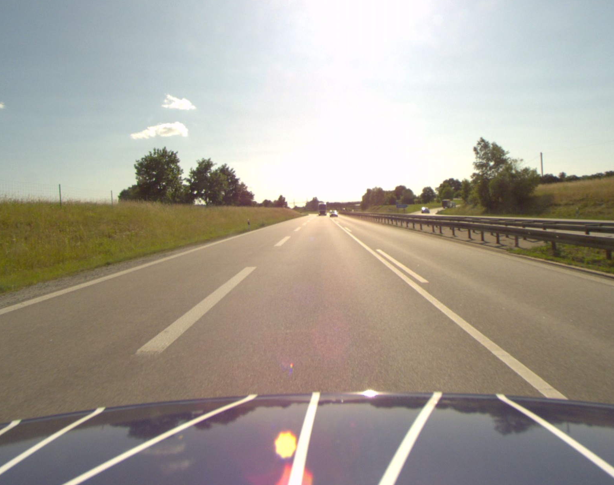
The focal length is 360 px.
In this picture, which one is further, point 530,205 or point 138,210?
point 530,205

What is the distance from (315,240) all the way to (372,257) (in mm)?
7409

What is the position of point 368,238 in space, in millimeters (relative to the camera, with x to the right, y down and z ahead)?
(3356, -222, 19476)

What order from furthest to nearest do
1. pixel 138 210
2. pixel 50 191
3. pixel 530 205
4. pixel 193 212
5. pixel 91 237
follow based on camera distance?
pixel 530 205 → pixel 193 212 → pixel 138 210 → pixel 50 191 → pixel 91 237

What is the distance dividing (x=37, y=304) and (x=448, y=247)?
13.2 meters

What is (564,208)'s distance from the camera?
36898 mm

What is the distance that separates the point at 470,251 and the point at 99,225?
62.2 ft

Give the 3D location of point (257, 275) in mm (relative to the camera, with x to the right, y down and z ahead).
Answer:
(-1272, 830, 9459)

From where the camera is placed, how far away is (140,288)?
8.51m

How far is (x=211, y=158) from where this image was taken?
200ft

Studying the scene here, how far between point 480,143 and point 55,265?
57.5 metres

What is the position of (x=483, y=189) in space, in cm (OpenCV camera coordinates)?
(2730, -823, 5420)

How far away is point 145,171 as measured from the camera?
3893 cm

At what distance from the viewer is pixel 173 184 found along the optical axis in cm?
4069

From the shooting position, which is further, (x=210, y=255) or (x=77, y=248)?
(x=77, y=248)

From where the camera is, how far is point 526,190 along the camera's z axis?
1765 inches

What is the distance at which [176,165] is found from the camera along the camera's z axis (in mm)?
41061

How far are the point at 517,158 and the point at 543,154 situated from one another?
14113 millimetres

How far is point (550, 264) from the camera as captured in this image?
9272 millimetres

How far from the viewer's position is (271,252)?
571 inches

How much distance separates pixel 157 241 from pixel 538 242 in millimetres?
19621

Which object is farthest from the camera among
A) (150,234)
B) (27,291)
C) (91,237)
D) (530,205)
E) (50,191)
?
(530,205)

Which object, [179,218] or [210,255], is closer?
[210,255]
